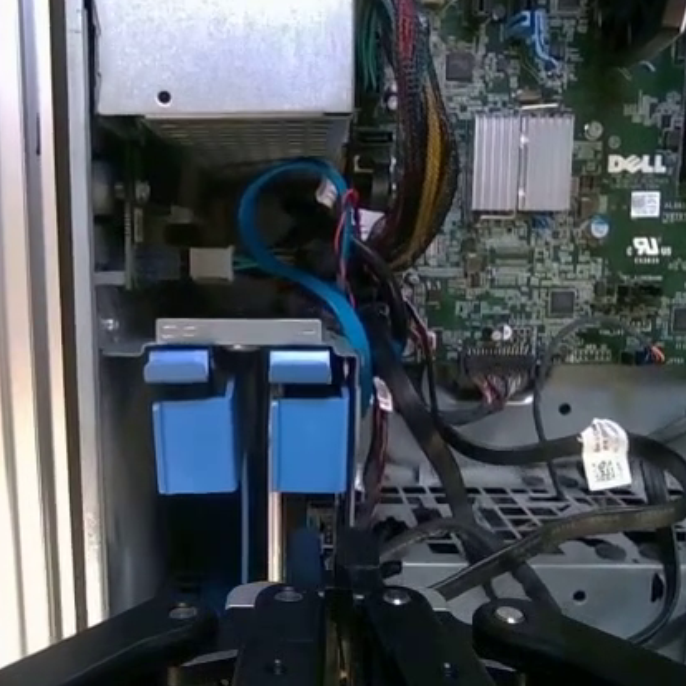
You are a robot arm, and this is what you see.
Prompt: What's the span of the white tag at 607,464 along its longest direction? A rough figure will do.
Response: 0.03m

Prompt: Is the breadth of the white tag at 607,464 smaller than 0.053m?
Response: yep

